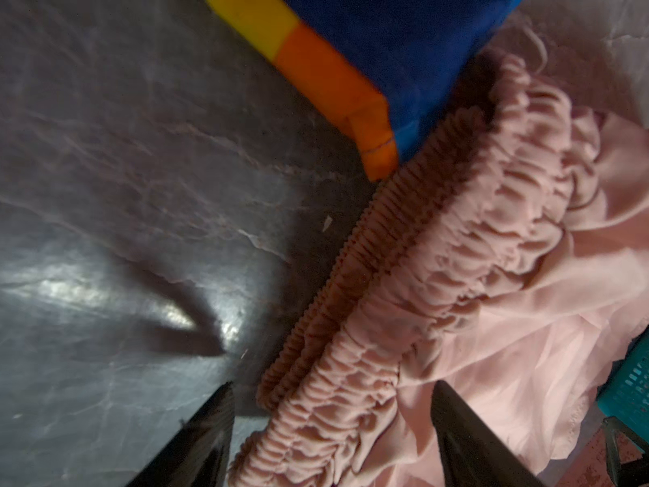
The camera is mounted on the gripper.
What's the depth of the spot at pixel (398, 145) in this frame? Report lengths in centimeters. Digits only.

7.3

Could you estimate how much farther the spot at pixel (318, 198) is from the camera than the spot at pixel (221, 96)? Report lengths in centimeters. Digits only.

2.4

the spot at pixel (134, 357) further from lens than the spot at pixel (625, 58)

no

What's the z-distance of the spot at pixel (292, 290) from the camera? Report lengths in centimeters. Digits only.

11.1

